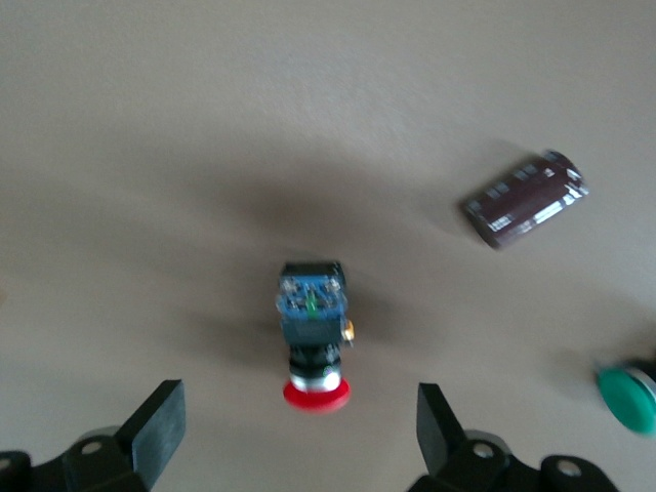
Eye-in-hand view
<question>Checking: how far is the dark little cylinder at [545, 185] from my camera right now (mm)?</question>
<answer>It's roughly 196 millimeters from the lens.</answer>
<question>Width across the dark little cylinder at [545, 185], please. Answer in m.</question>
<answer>0.030 meters or so.</answer>
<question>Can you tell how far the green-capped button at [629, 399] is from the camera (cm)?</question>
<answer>That's 23.1 centimeters.</answer>
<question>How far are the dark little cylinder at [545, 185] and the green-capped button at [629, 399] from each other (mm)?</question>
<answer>About 143 millimeters apart.</answer>
